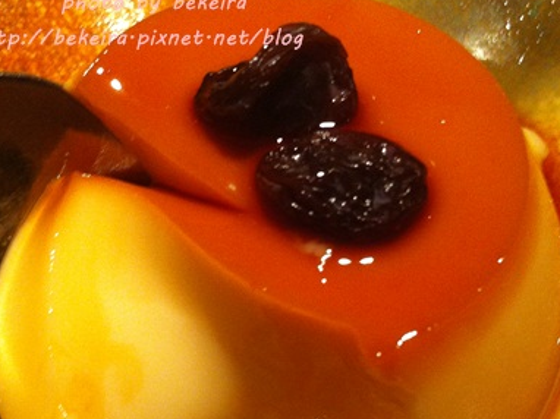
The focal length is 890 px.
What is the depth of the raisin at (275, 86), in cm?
10.9
